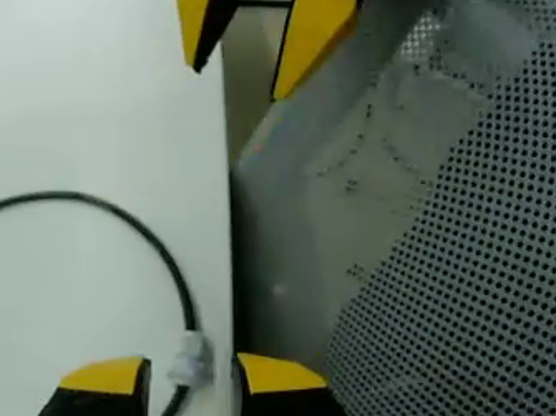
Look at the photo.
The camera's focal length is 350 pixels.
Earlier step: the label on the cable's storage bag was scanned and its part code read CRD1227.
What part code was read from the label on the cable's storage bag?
The part code was CRD1227.

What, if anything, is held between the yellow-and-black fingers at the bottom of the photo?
Nothing, they are open.

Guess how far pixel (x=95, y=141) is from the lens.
Approximately 27.8 cm.

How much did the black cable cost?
Can't tell from the photo.

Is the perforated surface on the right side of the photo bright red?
No, the perforated surface is grey.

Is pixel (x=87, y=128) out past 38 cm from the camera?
No.

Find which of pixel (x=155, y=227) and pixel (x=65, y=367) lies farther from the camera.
Pixel (x=155, y=227).

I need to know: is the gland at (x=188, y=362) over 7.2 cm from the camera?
Yes.

